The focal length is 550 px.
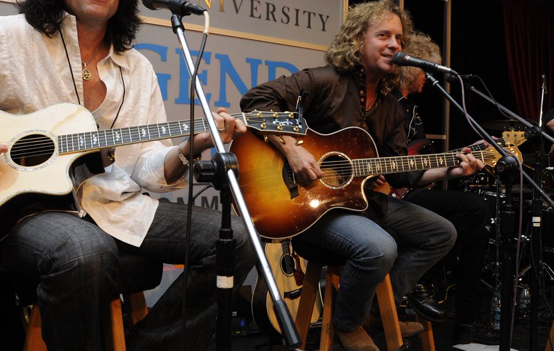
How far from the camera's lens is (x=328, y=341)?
7.42ft

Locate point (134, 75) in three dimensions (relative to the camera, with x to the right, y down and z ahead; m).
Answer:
(-0.58, -0.41, 2.29)

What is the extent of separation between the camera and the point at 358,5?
2953mm

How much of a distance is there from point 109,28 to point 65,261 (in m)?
1.08

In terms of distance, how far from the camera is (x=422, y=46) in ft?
12.2

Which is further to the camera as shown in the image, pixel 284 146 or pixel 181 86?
pixel 181 86

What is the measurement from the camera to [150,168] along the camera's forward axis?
2147 millimetres

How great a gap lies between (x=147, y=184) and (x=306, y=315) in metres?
0.85

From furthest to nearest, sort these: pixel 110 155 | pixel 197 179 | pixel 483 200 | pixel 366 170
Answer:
pixel 483 200 → pixel 366 170 → pixel 110 155 → pixel 197 179

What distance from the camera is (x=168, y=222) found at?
81.6 inches

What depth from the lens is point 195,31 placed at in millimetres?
3999

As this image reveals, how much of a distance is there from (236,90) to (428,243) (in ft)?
6.55

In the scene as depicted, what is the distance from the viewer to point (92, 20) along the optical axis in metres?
2.21

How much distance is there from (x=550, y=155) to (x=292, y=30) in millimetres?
2254

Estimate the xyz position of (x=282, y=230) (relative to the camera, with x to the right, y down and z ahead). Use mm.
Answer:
(26, 220, 2236)

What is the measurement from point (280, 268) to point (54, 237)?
1846mm

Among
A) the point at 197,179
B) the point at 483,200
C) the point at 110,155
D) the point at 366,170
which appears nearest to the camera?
the point at 197,179

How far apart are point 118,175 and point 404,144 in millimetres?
1482

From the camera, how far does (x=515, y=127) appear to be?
3.62 metres

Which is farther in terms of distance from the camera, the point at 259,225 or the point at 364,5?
the point at 364,5

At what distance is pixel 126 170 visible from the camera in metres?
2.26

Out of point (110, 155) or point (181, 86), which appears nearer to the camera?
point (110, 155)

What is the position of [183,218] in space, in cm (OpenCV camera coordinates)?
(-35, 16, 209)
